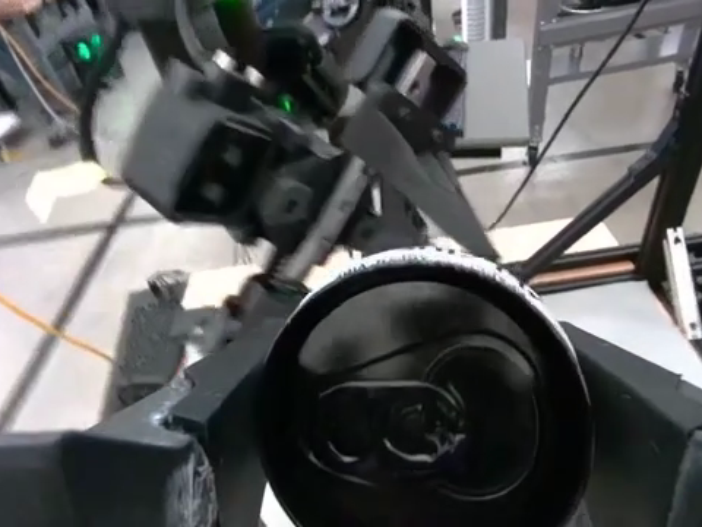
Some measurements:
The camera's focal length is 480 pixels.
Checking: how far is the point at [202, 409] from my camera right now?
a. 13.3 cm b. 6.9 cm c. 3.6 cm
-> b
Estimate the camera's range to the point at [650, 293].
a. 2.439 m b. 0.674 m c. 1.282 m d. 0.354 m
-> b
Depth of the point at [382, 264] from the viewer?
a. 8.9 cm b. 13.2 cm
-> a
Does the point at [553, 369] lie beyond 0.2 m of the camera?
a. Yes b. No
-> b
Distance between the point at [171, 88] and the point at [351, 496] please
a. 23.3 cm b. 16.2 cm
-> b
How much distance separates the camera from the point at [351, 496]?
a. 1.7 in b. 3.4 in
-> b
